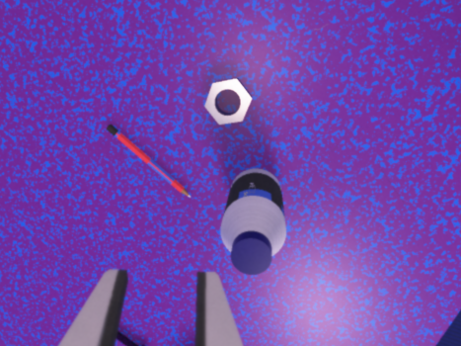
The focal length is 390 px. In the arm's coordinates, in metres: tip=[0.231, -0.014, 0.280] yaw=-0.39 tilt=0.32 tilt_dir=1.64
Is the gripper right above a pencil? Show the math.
Pencil: at (146, 159)
Where the gripper would land: (235, 117)
Error right in the picture ≈ -0.092 m
Error up in the picture ≈ -0.051 m
Picture right, in the arm's axes = (cos(yaw), sin(yaw)) = (cos(-0.39), sin(-0.39)) = (0.925, -0.380)
Picture up, in the arm's axes = (-sin(yaw), cos(yaw)) = (0.380, 0.925)
Move = error right × picture right + error up × picture up = -0.092 × (0.925, -0.380) + (-0.051) × (0.380, 0.925) = (-0.104, -0.012) m
Target = tip + move = (0.231, -0.014) + (-0.104, -0.012) = (0.127, -0.026) m
Distance to move = √((-0.104)² + (-0.012)²) = 0.105 m
Lined up (within 0.02 m)? 0.105 ≥ 0.02, so no
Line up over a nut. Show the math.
Nut: at (218, 111)
Where the gripper would land: (235, 117)
Error right in the picture ≈ -0.016 m
Error up in the picture ≈ 0.005 m
Picture right, in the arm's axes = (cos(yaw), sin(yaw)) = (cos(-0.39), sin(-0.39)) = (0.925, -0.380)
Picture up, in the arm's axes = (-sin(yaw), cos(yaw)) = (0.380, 0.925)
Move = error right × picture right + error up × picture up = -0.016 × (0.925, -0.380) + 0.005 × (0.380, 0.925) = (-0.013, 0.011) m
Target = tip + move = (0.231, -0.014) + (-0.013, 0.011) = (0.218, -0.003) m
Distance to move = √((-0.013)² + 0.011²) = 0.017 m
Lined up before moving (within 0.02 m)? 0.017 < 0.02, so yes
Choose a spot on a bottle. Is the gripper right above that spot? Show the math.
Bottle: at (254, 220)
Where the gripper would land: (235, 117)
Error right in the picture ≈ 0.025 m
Error up in the picture ≈ -0.063 m
Picture right, in the arm's axes = (cos(yaw), sin(yaw)) = (cos(-0.39), sin(-0.39)) = (0.925, -0.380)
Picture up, in the arm's axes = (-sin(yaw), cos(yaw)) = (0.380, 0.925)
Move = error right × picture right + error up × picture up = 0.025 × (0.925, -0.380) + (-0.063) × (0.380, 0.925) = (-0.001, -0.068) m
Target = tip + move = (0.231, -0.014) + (-0.001, -0.068) = (0.230, -0.082) m
Distance to move = √((-0.001)² + (-0.068)²) = 0.068 m
Lined up (within 0.02 m)? 0.068 ≥ 0.02, so no
